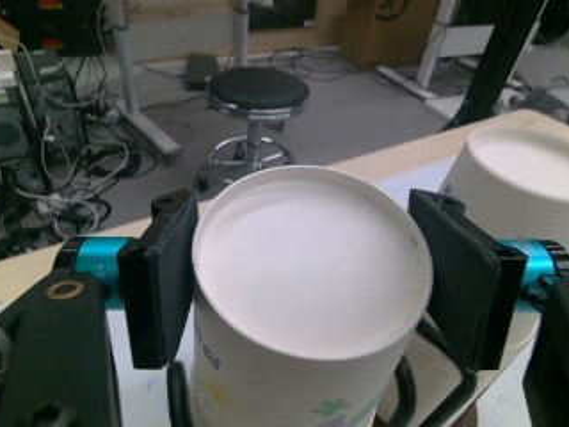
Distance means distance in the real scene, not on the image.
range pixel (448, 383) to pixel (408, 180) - 316 mm
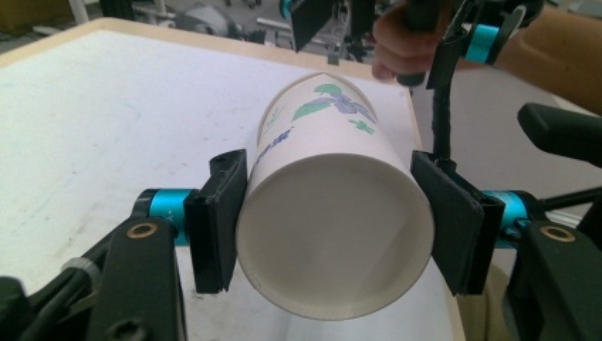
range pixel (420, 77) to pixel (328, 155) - 211 mm
